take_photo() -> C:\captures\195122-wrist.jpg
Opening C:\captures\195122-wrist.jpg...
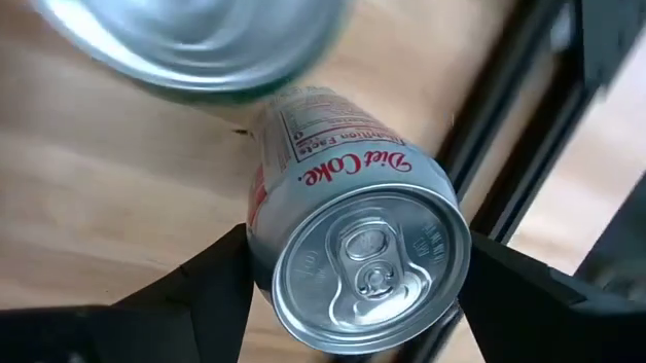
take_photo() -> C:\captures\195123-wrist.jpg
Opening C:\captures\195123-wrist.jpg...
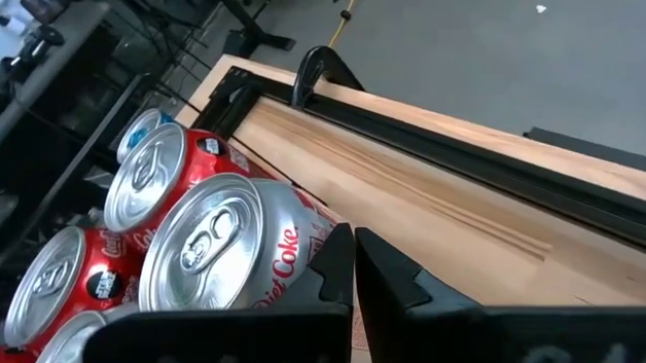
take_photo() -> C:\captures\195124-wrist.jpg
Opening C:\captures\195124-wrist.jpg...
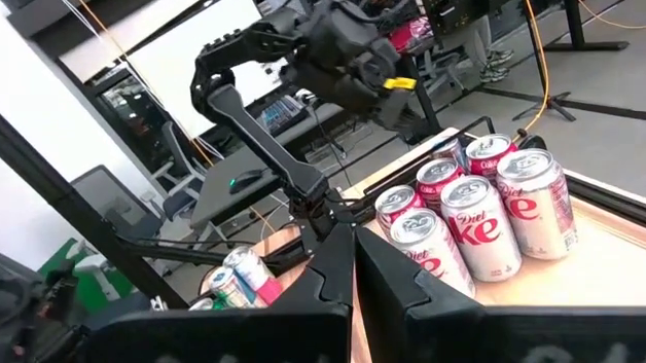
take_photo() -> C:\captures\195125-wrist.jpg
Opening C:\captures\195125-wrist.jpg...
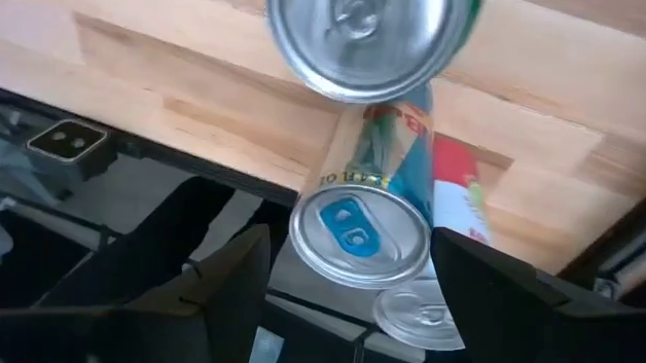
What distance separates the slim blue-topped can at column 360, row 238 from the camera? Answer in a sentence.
The z-distance from the camera to the slim blue-topped can at column 360, row 238 is 12 cm.
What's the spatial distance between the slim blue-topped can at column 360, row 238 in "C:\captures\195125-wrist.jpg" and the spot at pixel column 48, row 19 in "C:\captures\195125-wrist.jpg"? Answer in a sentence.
The distance from the slim blue-topped can at column 360, row 238 in "C:\captures\195125-wrist.jpg" to the spot at pixel column 48, row 19 in "C:\captures\195125-wrist.jpg" is 30 cm.
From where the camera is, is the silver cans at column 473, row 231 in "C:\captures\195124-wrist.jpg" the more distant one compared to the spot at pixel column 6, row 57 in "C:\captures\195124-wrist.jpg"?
no
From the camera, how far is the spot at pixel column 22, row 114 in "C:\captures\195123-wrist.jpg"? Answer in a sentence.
The spot at pixel column 22, row 114 in "C:\captures\195123-wrist.jpg" has a depth from the camera of 62 cm.
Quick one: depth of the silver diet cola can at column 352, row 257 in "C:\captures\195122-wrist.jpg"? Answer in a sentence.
Seen from the camera, the silver diet cola can at column 352, row 257 in "C:\captures\195122-wrist.jpg" lies at a depth of 9 cm.
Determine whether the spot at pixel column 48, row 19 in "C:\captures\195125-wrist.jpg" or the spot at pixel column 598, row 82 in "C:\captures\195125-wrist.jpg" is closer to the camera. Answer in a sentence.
In the depth comparison of the spot at pixel column 48, row 19 in "C:\captures\195125-wrist.jpg" and the spot at pixel column 598, row 82 in "C:\captures\195125-wrist.jpg", the closer one is the spot at pixel column 598, row 82 in "C:\captures\195125-wrist.jpg".
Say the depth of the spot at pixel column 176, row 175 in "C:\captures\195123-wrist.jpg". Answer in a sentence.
The photo places the spot at pixel column 176, row 175 in "C:\captures\195123-wrist.jpg" at a depth of 14 cm.
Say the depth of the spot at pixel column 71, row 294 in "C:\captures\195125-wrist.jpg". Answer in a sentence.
The distance from the camera to the spot at pixel column 71, row 294 in "C:\captures\195125-wrist.jpg" is 52 cm.
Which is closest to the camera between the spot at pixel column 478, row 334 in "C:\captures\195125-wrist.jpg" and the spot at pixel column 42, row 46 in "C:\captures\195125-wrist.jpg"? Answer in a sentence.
Comparing the spot at pixel column 478, row 334 in "C:\captures\195125-wrist.jpg" with the spot at pixel column 42, row 46 in "C:\captures\195125-wrist.jpg", the nearer to the camera is the spot at pixel column 478, row 334 in "C:\captures\195125-wrist.jpg".
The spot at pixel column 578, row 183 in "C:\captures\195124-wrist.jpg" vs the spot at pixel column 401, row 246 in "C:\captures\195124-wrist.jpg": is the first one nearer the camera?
no
